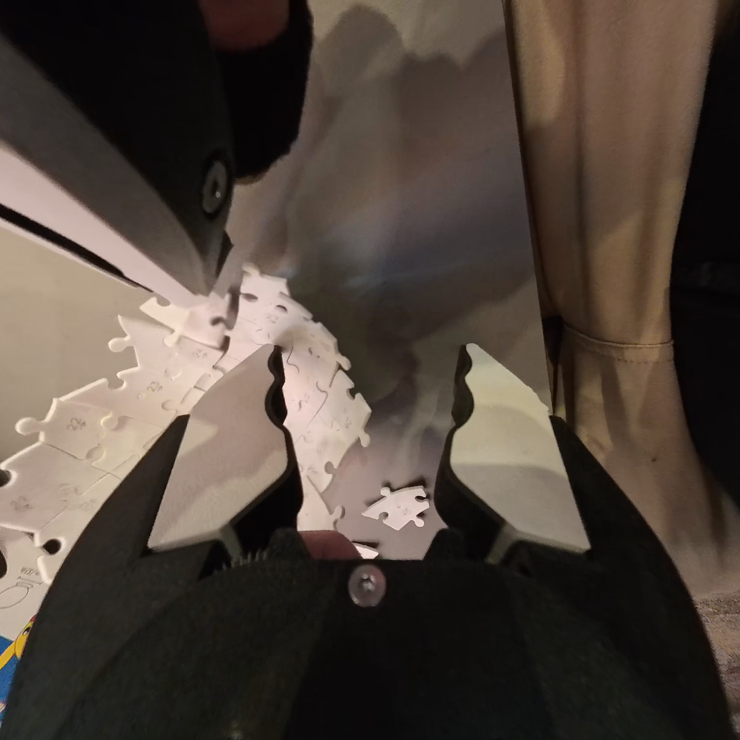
**Roughly how far is the point at (466, 225) from the point at (639, 26) in the actual scene?**
7.3 cm

**Seen from the camera, which is farther off, the point at (620, 669) or the point at (699, 295)?**
the point at (699, 295)

**Report the depth value at the point at (639, 26).**
9.7 cm

**What's the camera depth reading for the point at (541, 104)?**
11.4 cm

**Compute the depth of the point at (461, 244) in camera coordinates.**
12.5 cm

**how far away is the point at (79, 420) from the camera in this shot**
11.6 cm

